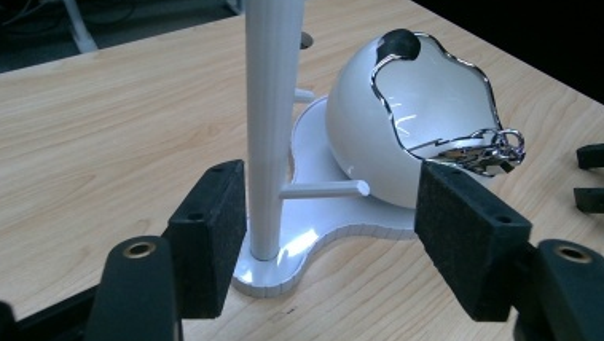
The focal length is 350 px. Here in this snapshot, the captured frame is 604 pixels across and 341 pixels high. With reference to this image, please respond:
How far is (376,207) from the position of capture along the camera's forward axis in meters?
0.267

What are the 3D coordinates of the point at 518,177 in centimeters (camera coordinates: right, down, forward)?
(20.5, 0.7, 32.8)

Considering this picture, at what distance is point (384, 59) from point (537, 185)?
21.8 centimetres

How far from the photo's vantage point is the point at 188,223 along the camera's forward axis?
71 millimetres

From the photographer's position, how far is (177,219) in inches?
2.82

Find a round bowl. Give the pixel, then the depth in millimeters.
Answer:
(424,128), 301 millimeters

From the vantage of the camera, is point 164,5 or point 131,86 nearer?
point 131,86

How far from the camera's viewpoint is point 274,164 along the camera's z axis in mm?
162

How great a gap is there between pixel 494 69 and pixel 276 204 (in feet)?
1.328

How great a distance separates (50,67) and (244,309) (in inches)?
12.82

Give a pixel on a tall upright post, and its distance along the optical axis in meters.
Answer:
(270, 96), 0.131 meters

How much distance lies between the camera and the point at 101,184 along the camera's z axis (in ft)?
0.885

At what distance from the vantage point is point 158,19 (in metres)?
1.670

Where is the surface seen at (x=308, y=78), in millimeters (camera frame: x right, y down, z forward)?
(7, -104, 391)

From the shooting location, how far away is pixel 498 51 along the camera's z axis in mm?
484

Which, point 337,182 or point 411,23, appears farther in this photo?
point 411,23

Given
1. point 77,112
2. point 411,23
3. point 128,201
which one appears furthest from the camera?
point 411,23

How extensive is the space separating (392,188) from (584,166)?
250 millimetres

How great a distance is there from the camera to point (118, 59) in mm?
374
